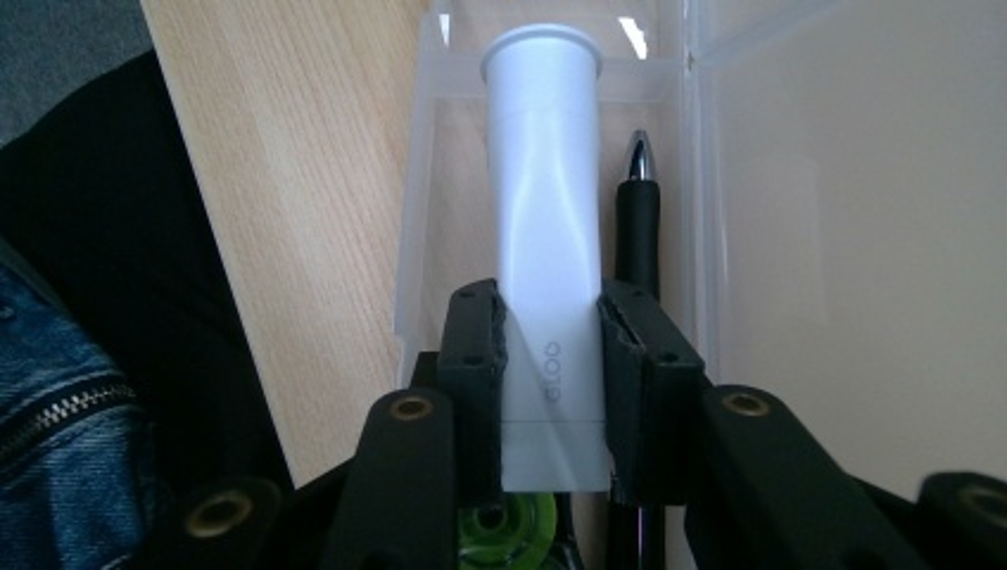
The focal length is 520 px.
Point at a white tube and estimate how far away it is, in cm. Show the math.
Position in the image: (545, 224)
Edge pixels: (500, 258), (600, 257)
Apparent span = √((600 − 500)² + (258 − 257)²) = 100 px
Actual span ≈ 1.9 cm
Depth = focal length × actual span ÷ apparent span = 520 × 1.9 ÷ 100 = 9.9 cm
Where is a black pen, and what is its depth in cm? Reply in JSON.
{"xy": [640, 224], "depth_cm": 13.6}
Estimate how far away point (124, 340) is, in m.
0.21
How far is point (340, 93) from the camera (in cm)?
15.6
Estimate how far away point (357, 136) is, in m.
0.15
